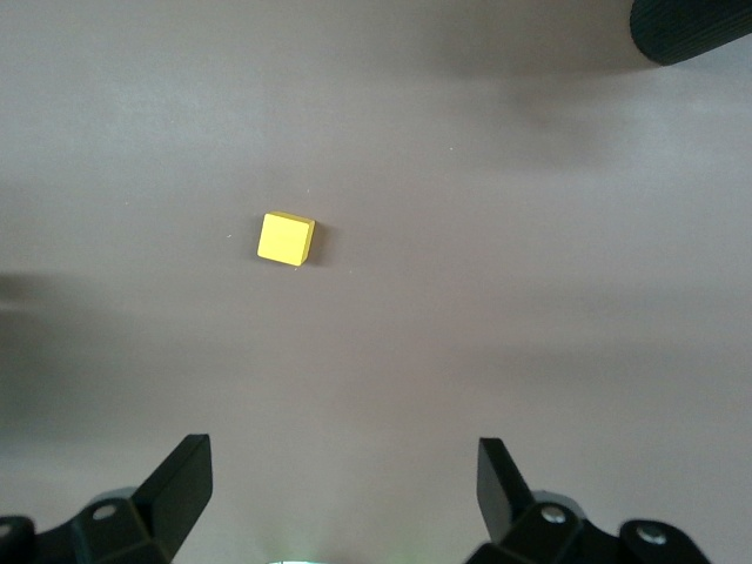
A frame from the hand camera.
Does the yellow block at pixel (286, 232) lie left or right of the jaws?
left
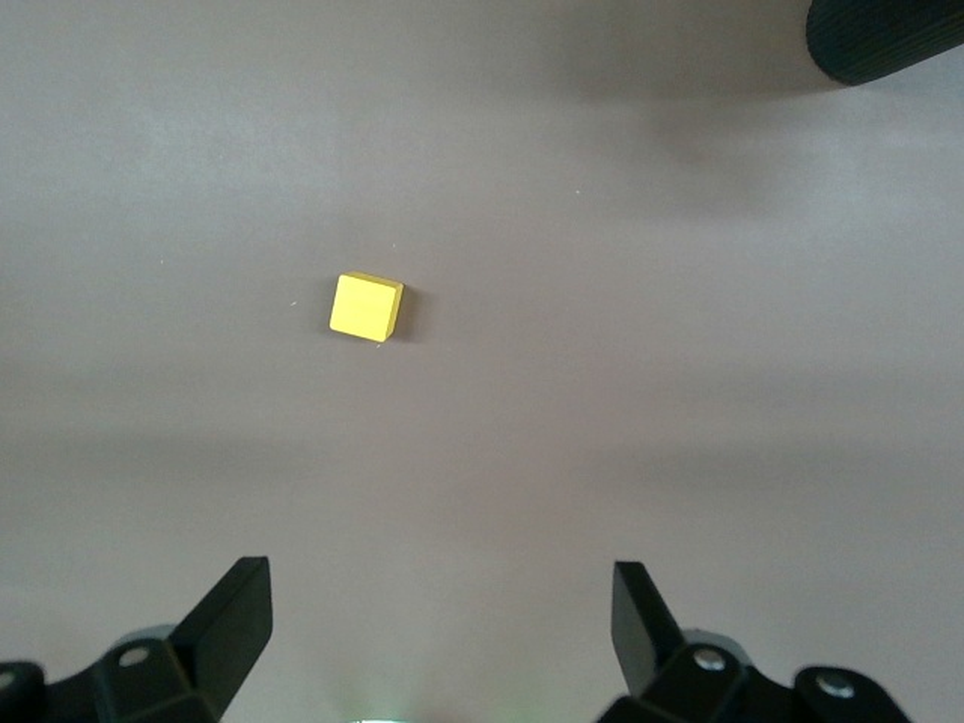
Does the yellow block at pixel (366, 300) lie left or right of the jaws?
left
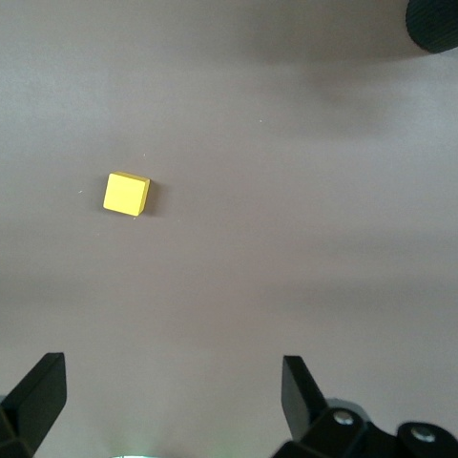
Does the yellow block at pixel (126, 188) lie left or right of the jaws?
left
